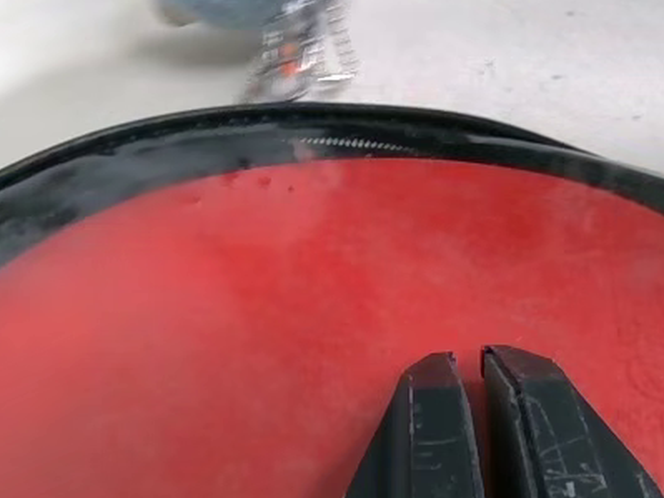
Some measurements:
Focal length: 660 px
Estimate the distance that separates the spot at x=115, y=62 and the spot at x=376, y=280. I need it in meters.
0.145m.
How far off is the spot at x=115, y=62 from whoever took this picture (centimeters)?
22.3cm.
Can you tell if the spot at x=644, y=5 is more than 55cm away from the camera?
No.
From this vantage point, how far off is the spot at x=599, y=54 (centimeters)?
20.9cm.
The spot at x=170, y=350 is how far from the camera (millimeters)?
114mm.
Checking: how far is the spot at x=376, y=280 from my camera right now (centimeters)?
11.8cm.
